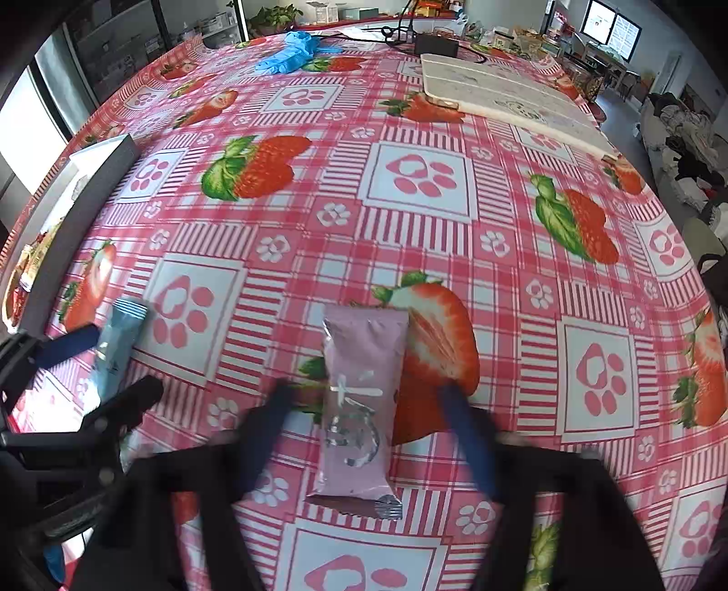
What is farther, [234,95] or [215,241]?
[234,95]

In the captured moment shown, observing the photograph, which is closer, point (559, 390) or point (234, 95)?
point (559, 390)

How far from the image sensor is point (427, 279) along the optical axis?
14.3 centimetres

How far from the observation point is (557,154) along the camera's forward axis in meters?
0.197

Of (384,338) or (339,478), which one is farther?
(384,338)

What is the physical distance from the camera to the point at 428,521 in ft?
0.321

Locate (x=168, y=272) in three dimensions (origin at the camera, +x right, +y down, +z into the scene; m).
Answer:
(-0.126, -0.025, 0.146)

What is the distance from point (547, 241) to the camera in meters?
0.154

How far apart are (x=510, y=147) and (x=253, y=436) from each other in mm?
272

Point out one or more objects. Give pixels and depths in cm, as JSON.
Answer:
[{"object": "white board", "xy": [504, 97], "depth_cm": 21.8}, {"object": "pink snack packet", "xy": [361, 404], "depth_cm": 10.6}]

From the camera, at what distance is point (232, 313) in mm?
136

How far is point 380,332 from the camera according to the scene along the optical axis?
12.3 cm

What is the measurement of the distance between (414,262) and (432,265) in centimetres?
1.0

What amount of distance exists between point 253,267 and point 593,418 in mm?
212

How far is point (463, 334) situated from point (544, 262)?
7.7cm

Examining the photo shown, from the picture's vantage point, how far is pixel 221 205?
16.4 cm

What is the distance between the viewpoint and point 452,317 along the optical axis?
135mm

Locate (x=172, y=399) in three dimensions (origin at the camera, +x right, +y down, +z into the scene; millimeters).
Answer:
(-103, 47, 118)
